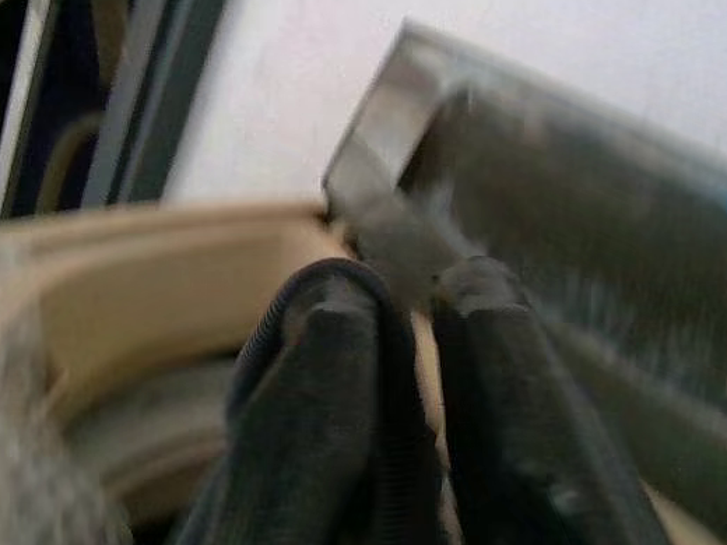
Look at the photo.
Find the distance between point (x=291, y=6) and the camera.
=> Its depth is about 60.0 cm.
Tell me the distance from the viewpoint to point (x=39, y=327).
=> It's about 22.3 cm away.
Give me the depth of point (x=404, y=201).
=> Its depth is about 36.7 cm.
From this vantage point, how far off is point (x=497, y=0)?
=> Roughly 47.5 cm from the viewpoint.
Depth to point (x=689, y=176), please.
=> 30.6 cm or so.
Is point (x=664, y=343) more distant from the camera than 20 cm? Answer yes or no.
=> yes
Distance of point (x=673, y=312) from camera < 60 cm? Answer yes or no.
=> yes
